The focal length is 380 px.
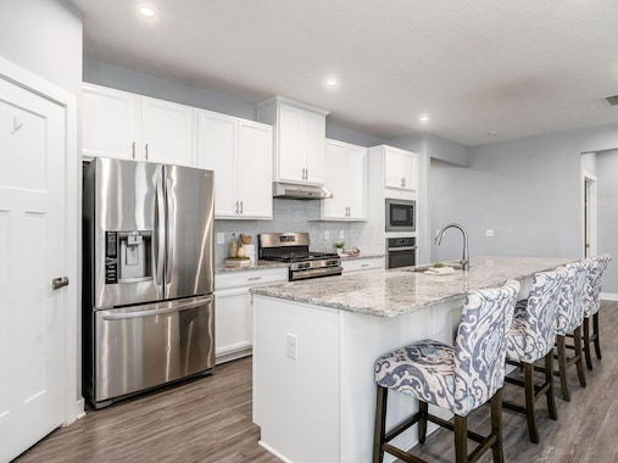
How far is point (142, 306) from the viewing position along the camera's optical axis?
2850 mm

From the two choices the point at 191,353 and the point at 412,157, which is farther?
the point at 412,157

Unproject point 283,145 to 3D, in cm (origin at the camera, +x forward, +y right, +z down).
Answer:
(421, -27, -94)

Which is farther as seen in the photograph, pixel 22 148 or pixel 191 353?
pixel 191 353

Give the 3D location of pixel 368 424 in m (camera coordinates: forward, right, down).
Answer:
(1.82, 0.29, 0.93)

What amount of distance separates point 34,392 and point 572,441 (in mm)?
3054

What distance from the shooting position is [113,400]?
2.76 metres

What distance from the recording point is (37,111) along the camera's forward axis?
2.27 metres

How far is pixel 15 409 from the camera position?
6.89 feet

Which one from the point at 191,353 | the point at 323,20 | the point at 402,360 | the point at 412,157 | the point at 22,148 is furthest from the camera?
the point at 412,157

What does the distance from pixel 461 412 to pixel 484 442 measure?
34 cm

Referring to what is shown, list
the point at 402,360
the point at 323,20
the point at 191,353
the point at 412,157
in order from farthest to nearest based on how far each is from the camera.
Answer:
the point at 412,157, the point at 191,353, the point at 323,20, the point at 402,360

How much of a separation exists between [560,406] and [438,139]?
14.0ft

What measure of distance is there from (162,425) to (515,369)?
272cm

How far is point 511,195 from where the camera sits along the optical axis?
615 cm

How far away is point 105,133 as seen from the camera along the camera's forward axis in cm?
308

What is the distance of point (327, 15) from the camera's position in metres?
2.55

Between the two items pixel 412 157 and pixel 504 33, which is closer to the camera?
pixel 504 33

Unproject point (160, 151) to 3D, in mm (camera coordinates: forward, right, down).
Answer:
(3385, -1275, -689)

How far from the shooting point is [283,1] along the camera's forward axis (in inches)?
95.7

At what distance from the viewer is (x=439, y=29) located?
8.80 feet

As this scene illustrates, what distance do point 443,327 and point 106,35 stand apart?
3.16m

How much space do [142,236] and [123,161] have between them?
1.80ft
